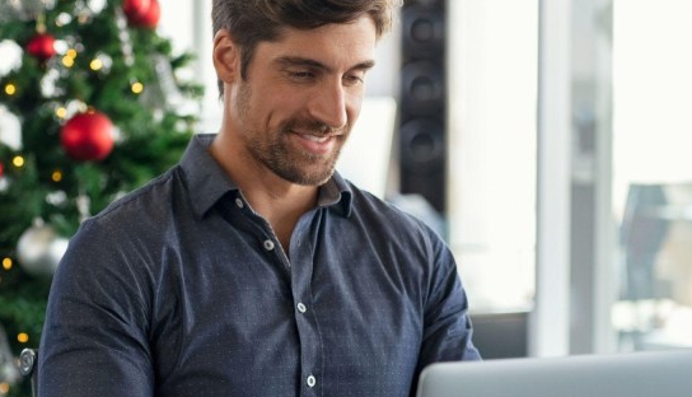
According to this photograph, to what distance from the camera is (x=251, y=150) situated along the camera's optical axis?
183 cm

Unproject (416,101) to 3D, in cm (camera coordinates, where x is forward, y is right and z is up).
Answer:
(740, 36, 50)

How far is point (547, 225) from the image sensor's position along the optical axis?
11.8 ft

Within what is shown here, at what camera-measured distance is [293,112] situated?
1.79 m

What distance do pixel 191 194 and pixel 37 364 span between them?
284 millimetres

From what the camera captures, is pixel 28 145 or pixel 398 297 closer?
pixel 398 297

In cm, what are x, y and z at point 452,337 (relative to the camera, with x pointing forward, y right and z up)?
(188, 14, -18)

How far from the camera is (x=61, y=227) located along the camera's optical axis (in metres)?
2.68

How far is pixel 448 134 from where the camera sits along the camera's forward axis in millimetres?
7527

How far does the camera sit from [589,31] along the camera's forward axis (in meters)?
3.55

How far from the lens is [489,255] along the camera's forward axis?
744 centimetres

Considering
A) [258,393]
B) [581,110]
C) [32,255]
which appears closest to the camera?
[258,393]

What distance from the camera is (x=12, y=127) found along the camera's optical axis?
6962 millimetres

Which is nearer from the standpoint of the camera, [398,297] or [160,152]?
[398,297]

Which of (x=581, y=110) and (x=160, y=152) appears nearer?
(x=160, y=152)

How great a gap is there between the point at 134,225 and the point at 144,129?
112 cm

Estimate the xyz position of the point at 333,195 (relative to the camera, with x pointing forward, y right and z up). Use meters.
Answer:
(1.87, -0.02, 0.00)

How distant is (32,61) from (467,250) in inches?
183

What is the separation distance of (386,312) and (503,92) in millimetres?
6054

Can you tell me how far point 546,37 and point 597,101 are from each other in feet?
0.66

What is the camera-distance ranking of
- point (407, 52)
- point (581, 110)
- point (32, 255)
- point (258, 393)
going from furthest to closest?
point (407, 52) > point (581, 110) > point (32, 255) > point (258, 393)

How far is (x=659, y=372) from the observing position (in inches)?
47.8

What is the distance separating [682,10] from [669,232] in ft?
1.77
